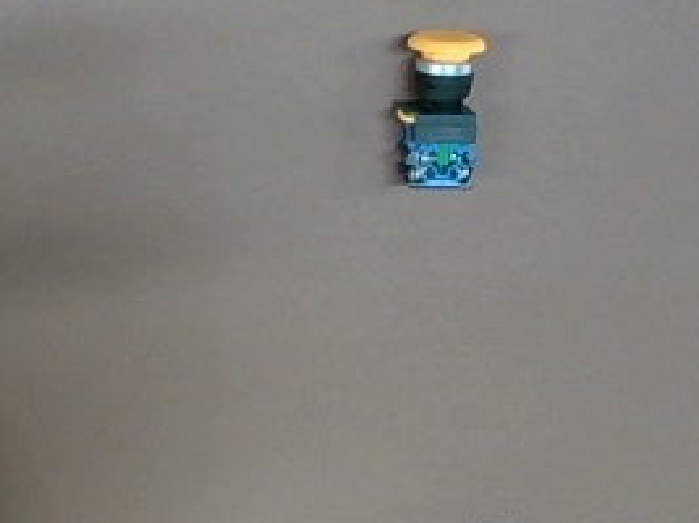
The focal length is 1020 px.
What's the range from the camera to the spot at pixel (79, 220), in mm?
Answer: 524 millimetres.
What's the distance to the spot at pixel (276, 325) from the camera position, in mm?
Answer: 565 millimetres.
What distance is the spot at pixel (223, 414) from the camera at, in mm?
Answer: 577 millimetres.
Give me the range from the camera to the spot at pixel (637, 482). Report lengths in mm.
Answer: 644 millimetres.
